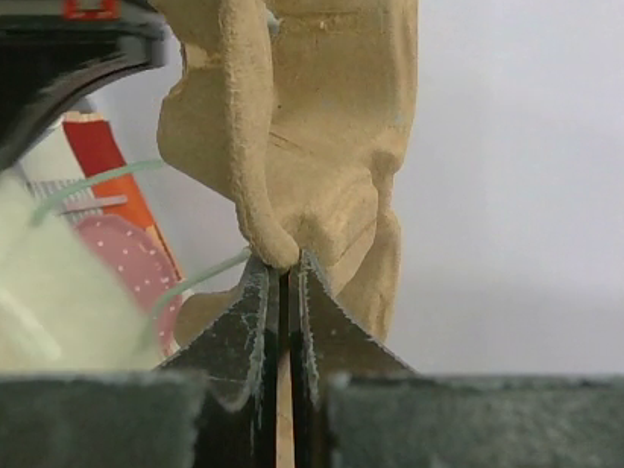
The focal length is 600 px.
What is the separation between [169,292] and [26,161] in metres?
0.255

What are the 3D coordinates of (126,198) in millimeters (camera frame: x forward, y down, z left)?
(865, -53, 273)

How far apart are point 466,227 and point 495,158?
0.091m

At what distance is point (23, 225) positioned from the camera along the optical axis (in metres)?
0.282

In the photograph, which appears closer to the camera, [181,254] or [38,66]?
[38,66]

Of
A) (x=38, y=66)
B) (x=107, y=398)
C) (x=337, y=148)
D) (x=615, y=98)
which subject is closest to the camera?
(x=107, y=398)

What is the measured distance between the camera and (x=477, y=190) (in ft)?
2.402

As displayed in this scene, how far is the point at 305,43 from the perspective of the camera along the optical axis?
18.3 cm

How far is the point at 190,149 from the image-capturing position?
0.150m

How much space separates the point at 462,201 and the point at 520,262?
9.9cm

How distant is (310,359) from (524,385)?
53 mm

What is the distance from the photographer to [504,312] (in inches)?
29.16

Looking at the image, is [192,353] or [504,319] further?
[504,319]

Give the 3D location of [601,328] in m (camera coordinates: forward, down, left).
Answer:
(0.702, 0.109, -0.335)

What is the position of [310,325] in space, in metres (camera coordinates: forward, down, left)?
(0.100, 0.015, 0.000)

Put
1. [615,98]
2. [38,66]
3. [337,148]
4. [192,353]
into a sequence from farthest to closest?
1. [615,98]
2. [38,66]
3. [337,148]
4. [192,353]

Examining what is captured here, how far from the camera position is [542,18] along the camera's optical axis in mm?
679

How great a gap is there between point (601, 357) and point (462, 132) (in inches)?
12.10

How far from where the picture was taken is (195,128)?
0.146 meters

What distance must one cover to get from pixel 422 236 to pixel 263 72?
0.669 m

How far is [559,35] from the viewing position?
2.212 ft

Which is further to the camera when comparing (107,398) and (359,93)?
(359,93)

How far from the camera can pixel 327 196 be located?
0.155m
